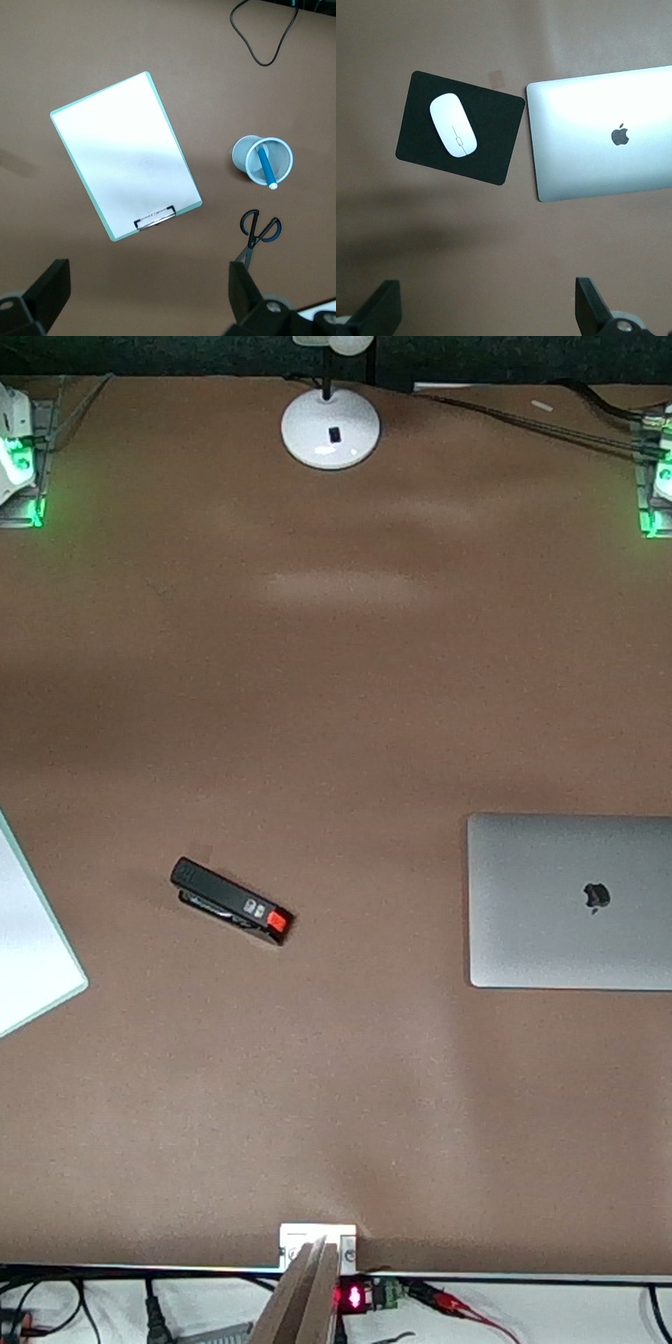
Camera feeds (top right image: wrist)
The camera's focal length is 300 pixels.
Operator: distance camera the silver laptop seen at (621,132)
[centimeters] Roughly is fine. Don't use digits.
Robot: fifty-one centimetres
Operator: how far is it pixel (410,47) to the silver laptop seen at (621,132)
[centimeters] Roughly is fine. Don't use digits.
Robot: thirty-nine centimetres
Operator: Q: distance between pixel (433,180) and pixel (466,156) in centimeters? Roughly is fine. Don't use digits.
Robot: eight centimetres
Operator: Any idea how far pixel (575,141) is from pixel (529,36) in centimeters? Roughly is fine. Don't use digits.
Robot: nineteen centimetres
Operator: How far back from the lens is pixel (466,156) in centimeters? Roughly is fine. Don't use digits.
Robot: fifty-four centimetres
